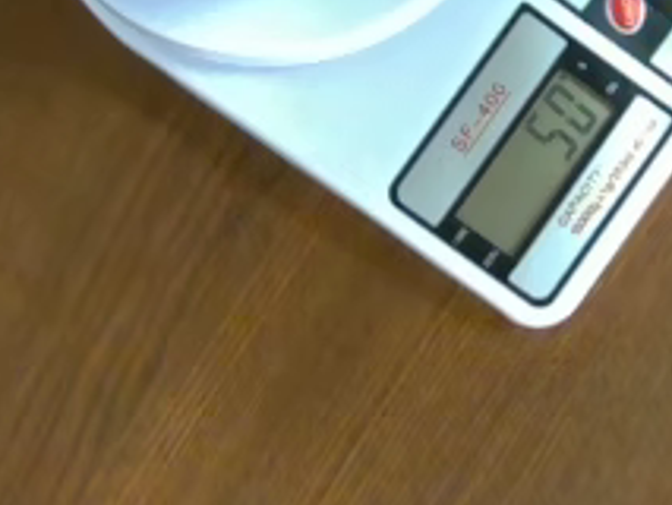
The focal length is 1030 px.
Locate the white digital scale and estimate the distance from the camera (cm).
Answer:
[626, 58], 28.9 cm

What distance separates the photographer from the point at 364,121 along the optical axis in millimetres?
290

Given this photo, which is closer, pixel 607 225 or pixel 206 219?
pixel 607 225

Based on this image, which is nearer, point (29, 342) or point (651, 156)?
point (651, 156)

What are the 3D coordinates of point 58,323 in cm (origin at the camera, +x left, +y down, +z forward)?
(8.5, 2.2, 31.8)

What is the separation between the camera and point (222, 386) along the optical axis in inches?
12.20

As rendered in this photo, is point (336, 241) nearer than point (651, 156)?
No

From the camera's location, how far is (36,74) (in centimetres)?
32.8

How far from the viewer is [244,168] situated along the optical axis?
1.039ft

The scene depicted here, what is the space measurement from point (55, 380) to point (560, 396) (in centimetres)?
15.3

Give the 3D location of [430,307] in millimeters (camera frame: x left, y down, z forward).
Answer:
(-28, 17, 306)

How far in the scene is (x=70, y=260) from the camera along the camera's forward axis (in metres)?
0.320

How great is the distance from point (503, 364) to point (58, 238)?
0.142 meters

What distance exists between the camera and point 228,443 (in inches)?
12.12

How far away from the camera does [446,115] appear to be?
0.948 ft

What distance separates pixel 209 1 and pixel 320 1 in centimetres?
3.0

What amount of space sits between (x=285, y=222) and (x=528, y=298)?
77 millimetres

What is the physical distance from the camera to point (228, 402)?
309 millimetres
